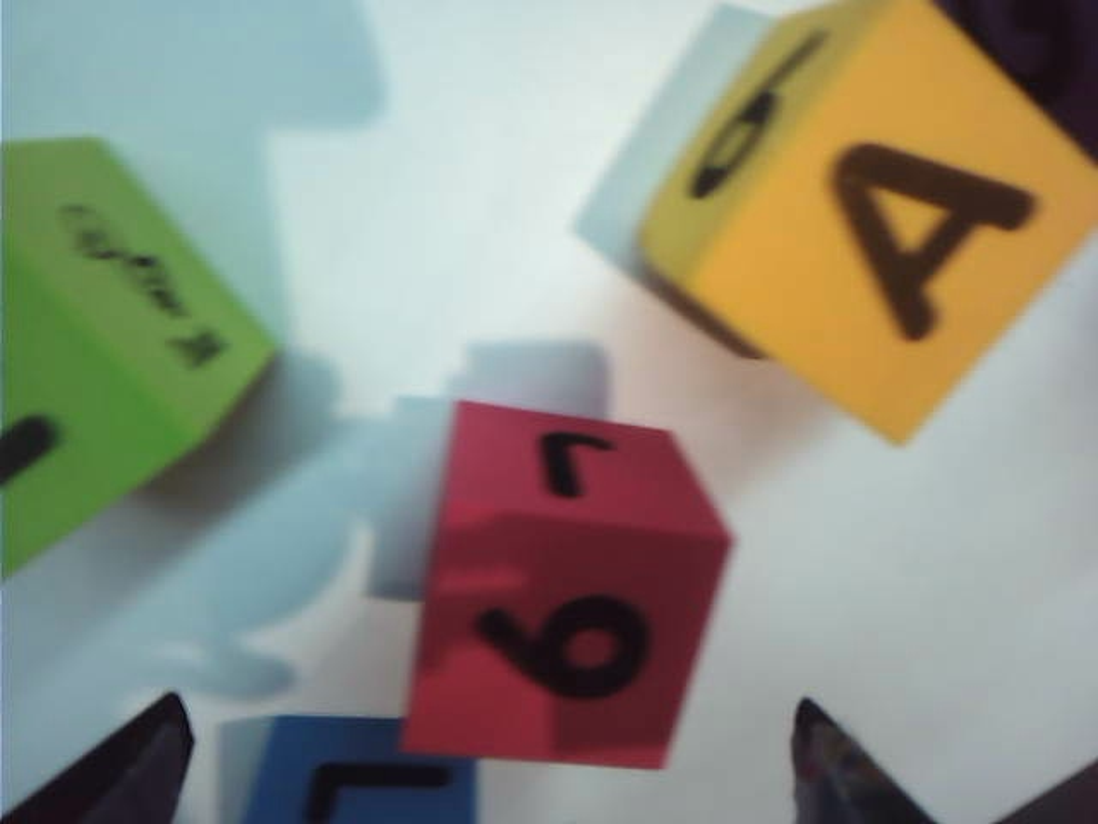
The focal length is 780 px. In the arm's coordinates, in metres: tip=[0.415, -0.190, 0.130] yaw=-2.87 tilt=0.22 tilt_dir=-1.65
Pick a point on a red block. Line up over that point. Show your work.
Red block: at (567, 586)
Spot straight below the gripper: (491, 593)
Error right in the image ~ 0.013 m
Error up in the image ~ 0.001 m
Image right, in the arm's axes = (cos(yaw), sin(yaw)) = (cos(-2.87), sin(-2.87)) = (-0.963, -0.268)
Image up, in the arm's axes = (-sin(yaw), cos(yaw)) = (0.268, -0.963)
Move = error right * image right + error up * image up = 0.013 * (-0.963, -0.268) + 0.001 * (0.268, -0.963) = (-0.012, -0.004) m
Goal = tip + move = (0.415, -0.190) + (-0.012, -0.004) = (0.403, -0.194) m
Distance to move = sqrt((-0.012)**2 + (-0.004)**2) = 0.013 m
Already lined up (within 0.02 m)? 0.013 < 0.02, so yes
